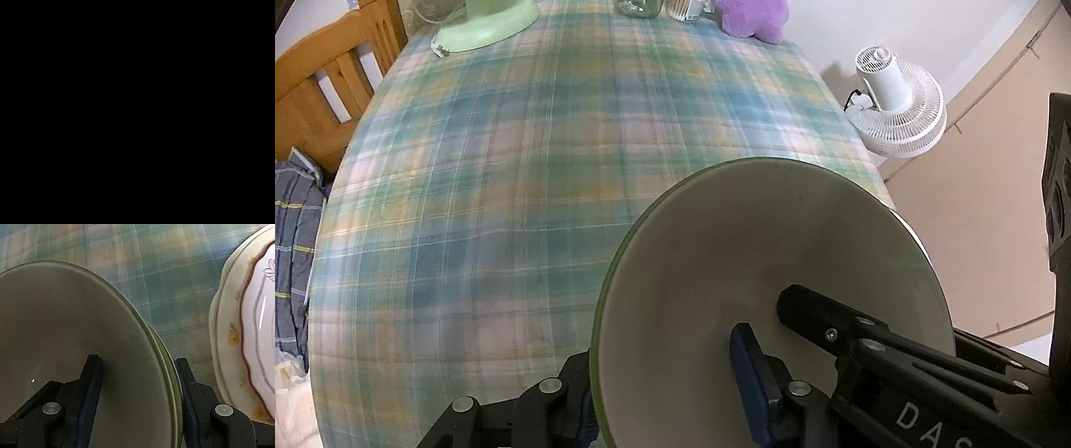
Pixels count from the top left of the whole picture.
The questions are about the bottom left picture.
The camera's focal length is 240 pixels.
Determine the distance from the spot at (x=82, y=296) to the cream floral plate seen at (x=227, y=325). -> Around 118 mm, point to point.
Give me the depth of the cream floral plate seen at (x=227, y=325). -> The cream floral plate seen at (x=227, y=325) sits about 171 mm away.
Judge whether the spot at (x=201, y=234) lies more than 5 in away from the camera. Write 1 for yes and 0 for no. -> 1
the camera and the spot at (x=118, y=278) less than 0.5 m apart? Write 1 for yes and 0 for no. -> 1
